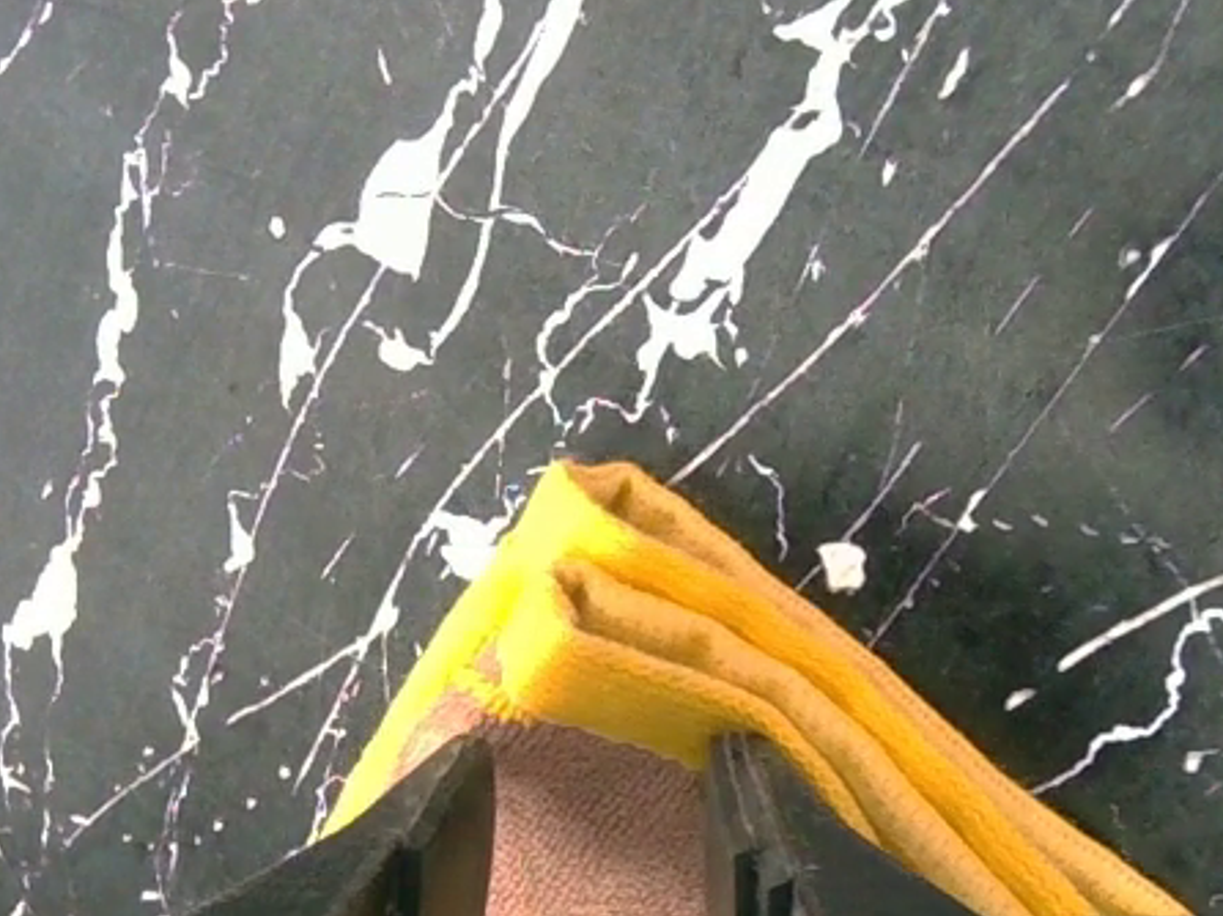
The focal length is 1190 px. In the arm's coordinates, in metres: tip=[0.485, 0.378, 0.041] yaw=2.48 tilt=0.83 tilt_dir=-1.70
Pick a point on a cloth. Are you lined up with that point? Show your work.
Cloth: pixel (623, 643)
Spot straight below the gripper: (596, 758)
Gap right in the picture ≈ 0.009 m
Gap up in the picture ≈ 0.017 m
Picture right, in the arm's axes = (cos(yaw), sin(yaw)) = (cos(2.48), sin(2.48)) = (-0.789, 0.614)
Picture up, in the arm's axes = (-sin(yaw), cos(yaw)) = (-0.614, -0.789)
Move = gap right × picture right + gap up × picture up = 0.009 × (-0.789, 0.614) + 0.017 × (-0.614, -0.789) = (-0.018, -0.008) m
New position = tip + move = (0.485, 0.378) + (-0.018, -0.008) = (0.467, 0.370) m
Length of the move = √((-0.018)² + (-0.008)²) = 0.01970 m
Lined up (within 0.02 m)? 0.01970 < 0.02, so yes
